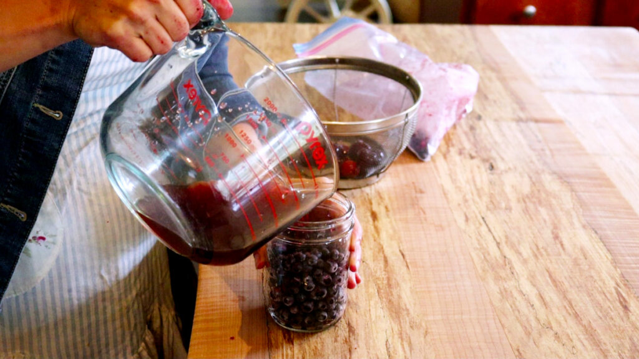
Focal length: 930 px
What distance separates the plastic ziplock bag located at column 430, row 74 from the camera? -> Around 1.19 m
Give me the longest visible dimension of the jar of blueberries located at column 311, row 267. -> Around 0.13 m
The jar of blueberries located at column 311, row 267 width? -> Around 0.07 m
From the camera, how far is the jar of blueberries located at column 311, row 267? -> Around 0.81 m
